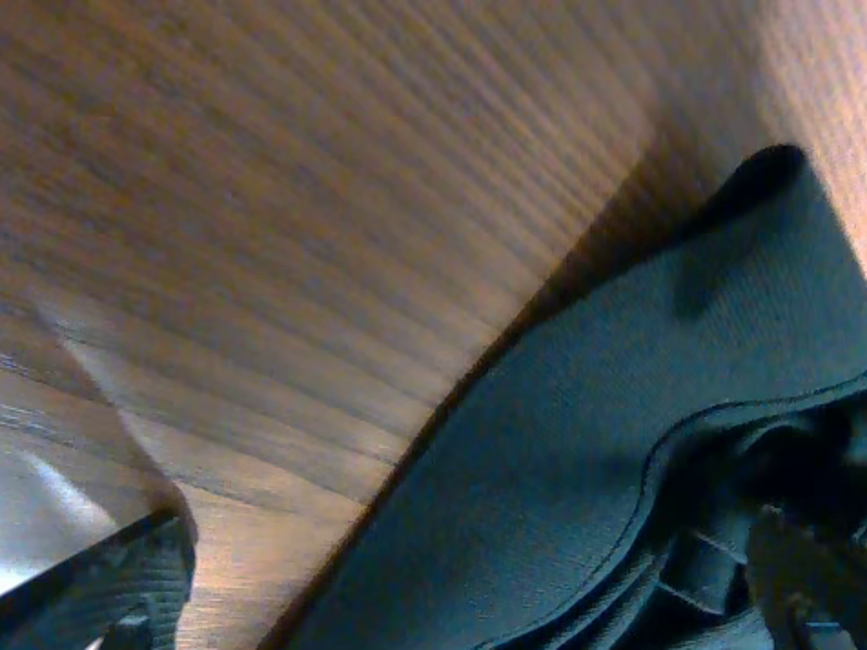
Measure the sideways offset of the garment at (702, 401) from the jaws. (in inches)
right 2.1
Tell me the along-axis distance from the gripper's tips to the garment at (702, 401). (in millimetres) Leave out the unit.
42
